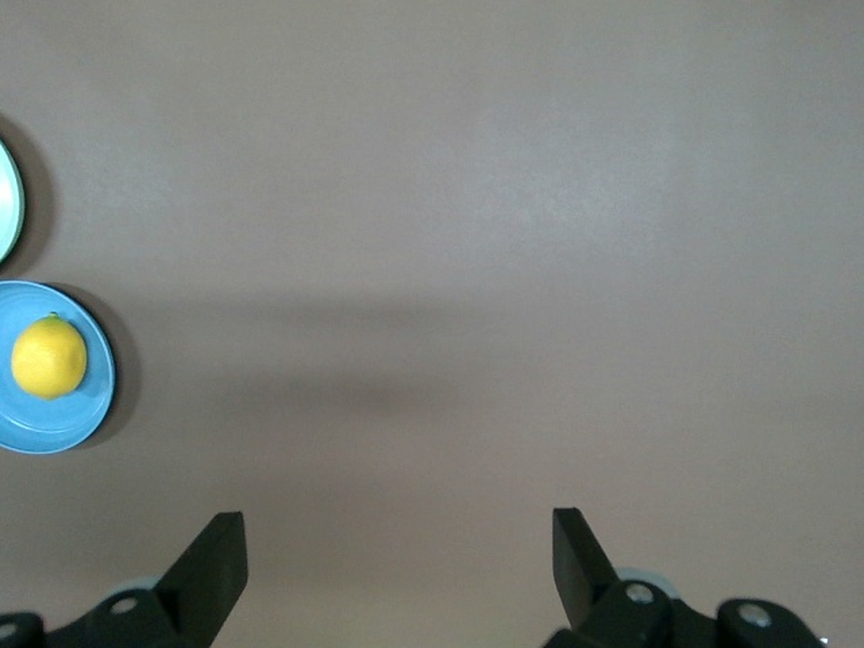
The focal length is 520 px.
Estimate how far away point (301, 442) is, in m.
0.592
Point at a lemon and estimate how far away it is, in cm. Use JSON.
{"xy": [49, 354], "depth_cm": 53.7}
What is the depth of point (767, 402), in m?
0.549
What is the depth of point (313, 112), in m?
0.537
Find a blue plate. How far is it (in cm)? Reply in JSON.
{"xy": [37, 425], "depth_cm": 59.9}
